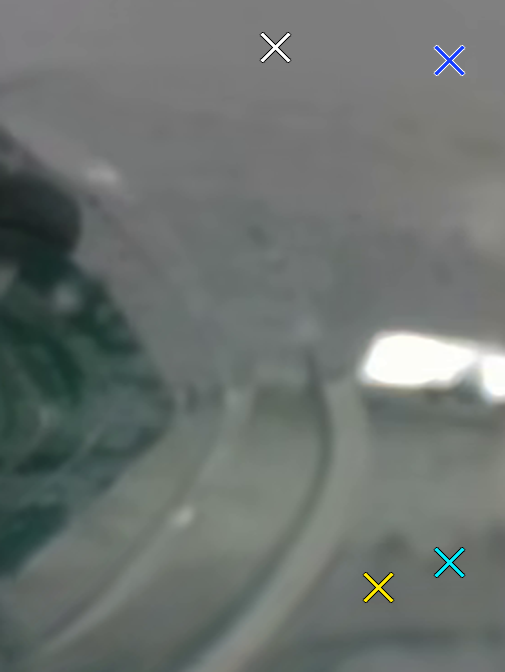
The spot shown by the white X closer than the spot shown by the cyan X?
no
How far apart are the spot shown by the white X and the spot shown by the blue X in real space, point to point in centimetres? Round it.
5 cm
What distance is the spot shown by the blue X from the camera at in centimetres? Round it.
28 cm
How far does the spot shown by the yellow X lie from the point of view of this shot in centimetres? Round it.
26 cm
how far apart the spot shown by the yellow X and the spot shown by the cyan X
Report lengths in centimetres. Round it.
2 cm
